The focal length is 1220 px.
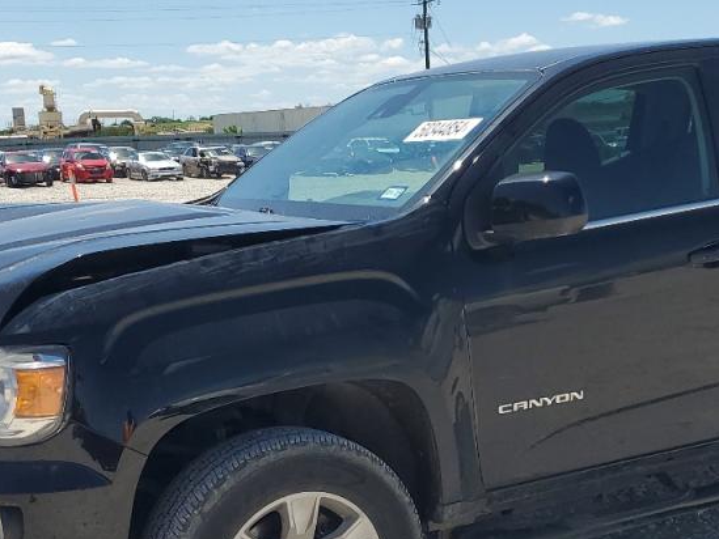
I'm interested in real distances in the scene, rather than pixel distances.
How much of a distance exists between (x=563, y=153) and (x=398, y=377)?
104 centimetres

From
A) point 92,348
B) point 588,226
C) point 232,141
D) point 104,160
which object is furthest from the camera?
point 232,141

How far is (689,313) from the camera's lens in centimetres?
418

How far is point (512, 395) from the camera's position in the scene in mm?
3904

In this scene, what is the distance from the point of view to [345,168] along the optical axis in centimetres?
457

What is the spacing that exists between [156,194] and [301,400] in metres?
37.6

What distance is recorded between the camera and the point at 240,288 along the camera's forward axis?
3577 millimetres

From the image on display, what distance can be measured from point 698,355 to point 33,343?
87.2 inches

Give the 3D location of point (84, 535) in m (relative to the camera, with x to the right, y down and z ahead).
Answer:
(-0.75, 0.73, 3.41)

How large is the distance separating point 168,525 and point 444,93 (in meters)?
2.00

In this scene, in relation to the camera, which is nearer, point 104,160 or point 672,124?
point 672,124

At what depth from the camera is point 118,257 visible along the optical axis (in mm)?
3622

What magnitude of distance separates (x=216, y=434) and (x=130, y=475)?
1.49 ft

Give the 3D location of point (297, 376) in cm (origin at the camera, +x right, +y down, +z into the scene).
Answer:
(-18, 31, 356)

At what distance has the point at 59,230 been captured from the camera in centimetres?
413

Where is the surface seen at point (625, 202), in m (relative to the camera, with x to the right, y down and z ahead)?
(0.92, -0.23, 4.19)

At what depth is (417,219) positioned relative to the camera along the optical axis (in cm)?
387

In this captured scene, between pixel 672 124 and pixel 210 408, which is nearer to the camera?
pixel 210 408

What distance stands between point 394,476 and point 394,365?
346mm

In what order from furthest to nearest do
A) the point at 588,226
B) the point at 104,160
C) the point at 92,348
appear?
1. the point at 104,160
2. the point at 588,226
3. the point at 92,348

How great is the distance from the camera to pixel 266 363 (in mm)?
3533

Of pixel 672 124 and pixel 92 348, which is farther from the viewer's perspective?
pixel 672 124

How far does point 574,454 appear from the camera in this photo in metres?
4.04
